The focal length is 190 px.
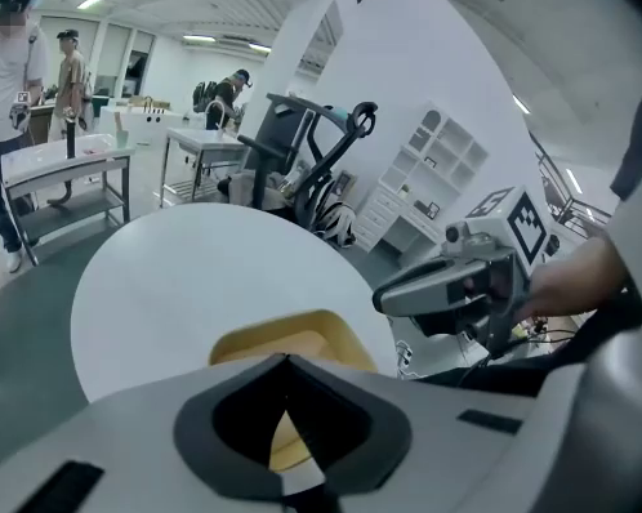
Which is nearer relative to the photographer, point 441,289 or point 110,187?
point 441,289

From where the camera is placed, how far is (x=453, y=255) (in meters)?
0.212

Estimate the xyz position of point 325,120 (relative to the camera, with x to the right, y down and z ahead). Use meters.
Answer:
(0.065, -1.005, 1.298)

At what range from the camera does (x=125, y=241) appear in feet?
0.639

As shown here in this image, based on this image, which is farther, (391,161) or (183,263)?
(391,161)

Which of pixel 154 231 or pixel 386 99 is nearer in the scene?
pixel 154 231

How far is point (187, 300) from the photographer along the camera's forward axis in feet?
0.671

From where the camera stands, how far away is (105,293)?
0.136 meters

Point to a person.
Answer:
[1, 105]

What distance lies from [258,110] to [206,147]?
2.331ft

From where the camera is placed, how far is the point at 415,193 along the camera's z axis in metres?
2.477

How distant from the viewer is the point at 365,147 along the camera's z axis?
7.478 ft

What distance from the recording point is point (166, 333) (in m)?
0.163

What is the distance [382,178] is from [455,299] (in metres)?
2.556

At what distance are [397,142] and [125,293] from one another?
107.39 inches

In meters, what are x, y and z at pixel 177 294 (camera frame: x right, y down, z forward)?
(-0.180, 0.048, 0.201)

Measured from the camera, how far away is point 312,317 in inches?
9.41

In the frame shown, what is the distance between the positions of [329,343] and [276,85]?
2.139 m
